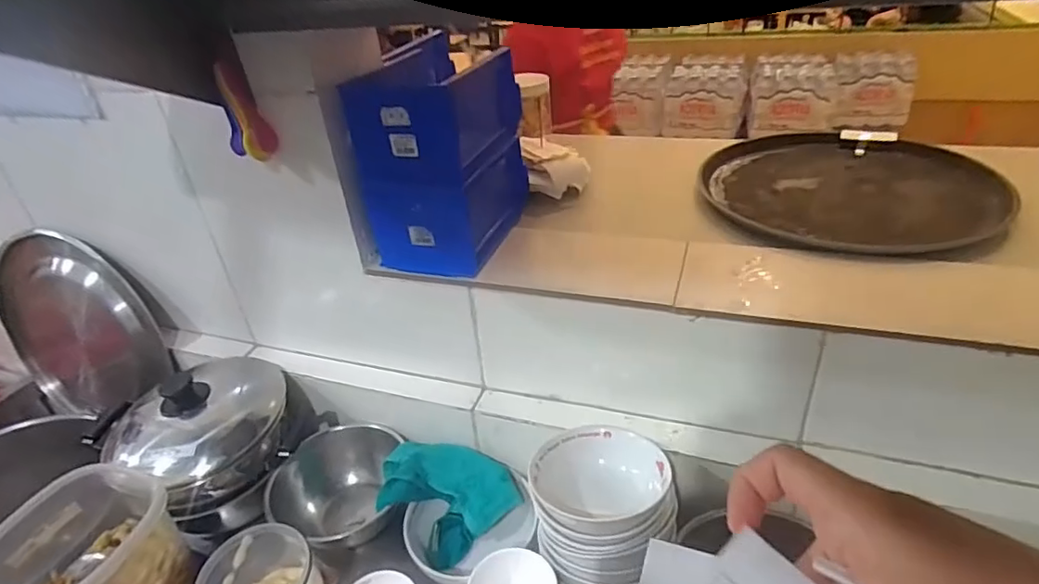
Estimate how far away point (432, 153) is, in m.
0.668
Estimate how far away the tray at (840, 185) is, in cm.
84.0
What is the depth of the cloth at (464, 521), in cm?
75.9
